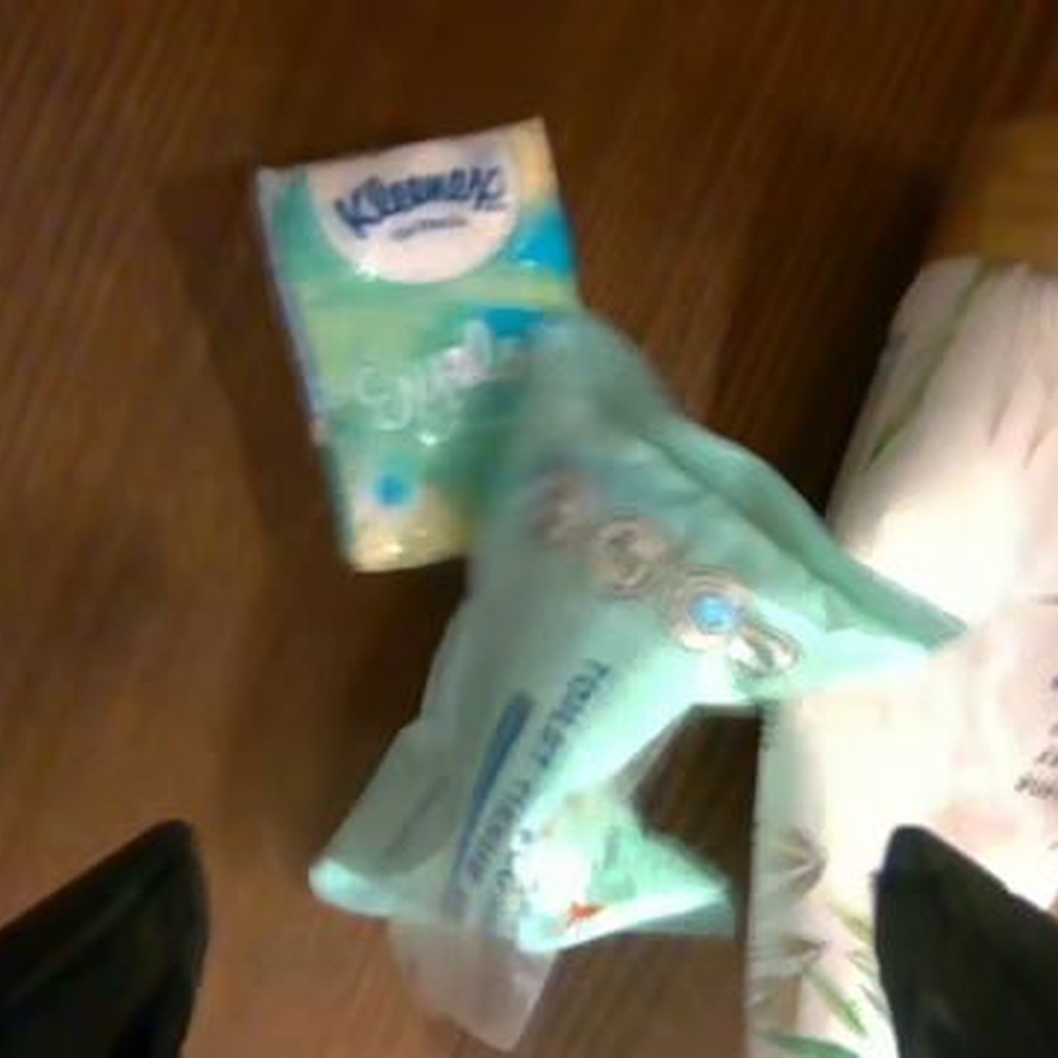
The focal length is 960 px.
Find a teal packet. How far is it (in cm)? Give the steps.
Pixel: (415, 233)
Opposite edges: (399, 147), (474, 522)
Span in the image = sqrt((474 - 399)^2 + (522 - 147)^2) = 382 px
Real span: about 7.2 cm
Depth = focal length * real span / span in the image = 960 * 7.2 / 382 = 18.1 cm
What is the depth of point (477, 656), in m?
0.167
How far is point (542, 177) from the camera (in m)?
0.182
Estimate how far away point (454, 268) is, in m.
0.180
